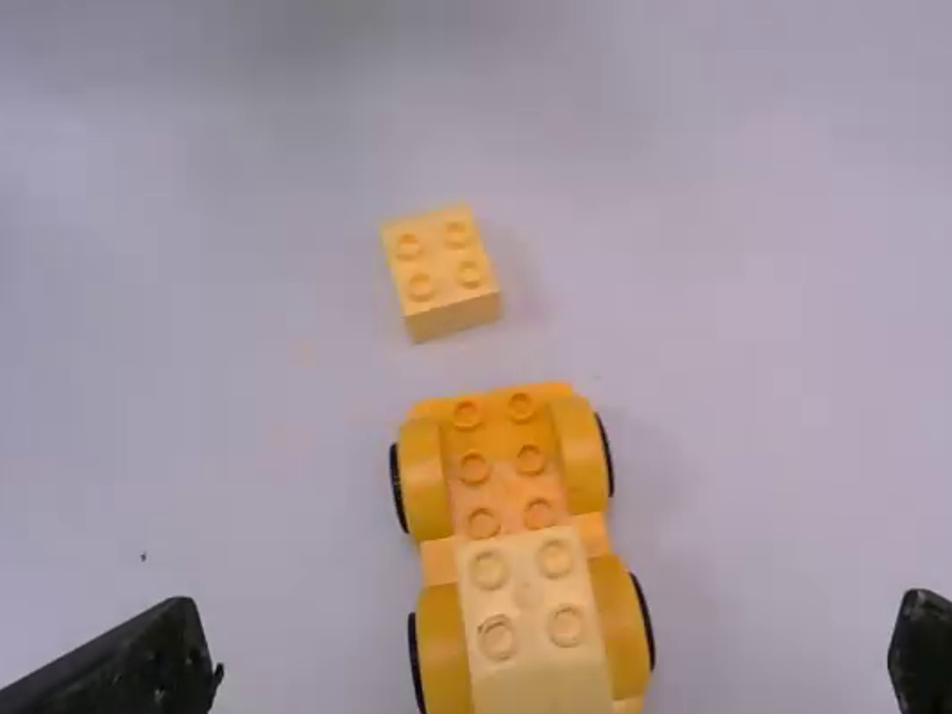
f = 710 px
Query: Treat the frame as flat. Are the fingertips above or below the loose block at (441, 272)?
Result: below
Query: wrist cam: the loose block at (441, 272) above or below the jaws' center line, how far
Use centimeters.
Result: 0.4 up
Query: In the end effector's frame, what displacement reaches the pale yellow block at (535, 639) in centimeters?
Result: 0.3 to the left / 5.1 down / 4.8 forward
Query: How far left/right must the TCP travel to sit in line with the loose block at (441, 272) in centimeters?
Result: 3.5 to the left
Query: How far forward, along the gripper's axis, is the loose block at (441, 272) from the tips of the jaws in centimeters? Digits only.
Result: 14.7
